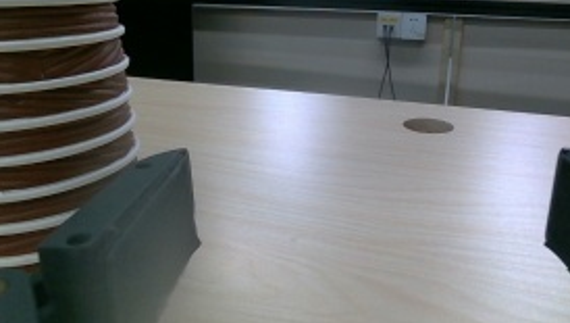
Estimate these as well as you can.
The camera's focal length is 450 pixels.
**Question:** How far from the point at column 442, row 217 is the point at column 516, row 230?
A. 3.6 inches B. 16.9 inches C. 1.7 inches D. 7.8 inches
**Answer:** C

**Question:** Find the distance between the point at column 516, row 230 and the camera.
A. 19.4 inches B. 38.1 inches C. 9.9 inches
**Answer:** C

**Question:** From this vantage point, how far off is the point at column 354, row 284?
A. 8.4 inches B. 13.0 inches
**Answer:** A

